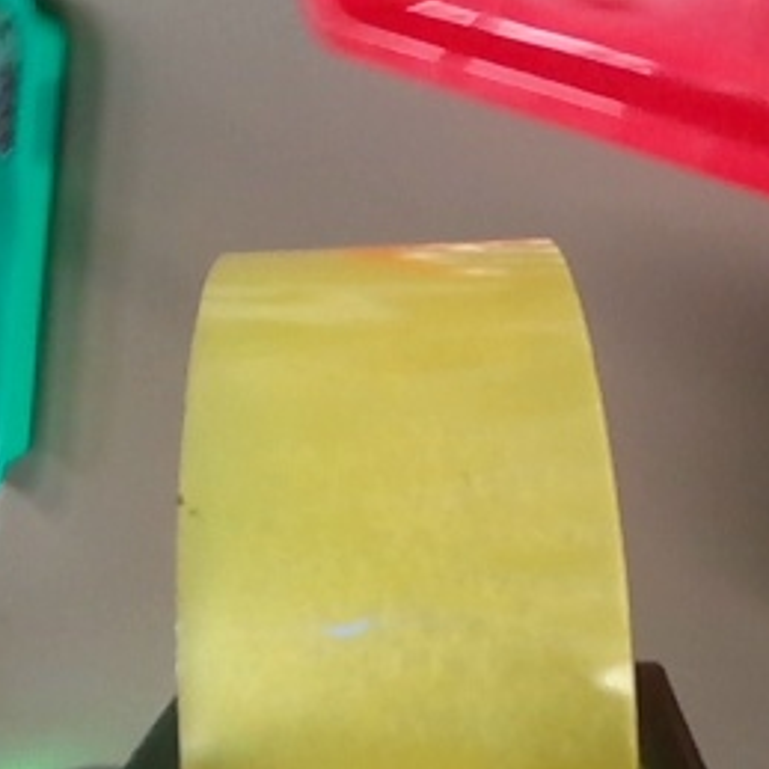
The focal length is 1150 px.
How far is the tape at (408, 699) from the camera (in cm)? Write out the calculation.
Actual size: about 4.9 cm
Opposite edges: (180, 640), (628, 620)
Apparent size = sqrt((628 - 180)^2 + (640 - 620)^2) = 448 px
Distance from the camera = focal length * actual size / apparent size = 1150 * 4.9 / 448 = 12.6 cm
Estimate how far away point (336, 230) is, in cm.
53.4
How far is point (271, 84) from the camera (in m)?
0.556
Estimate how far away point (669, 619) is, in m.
0.429
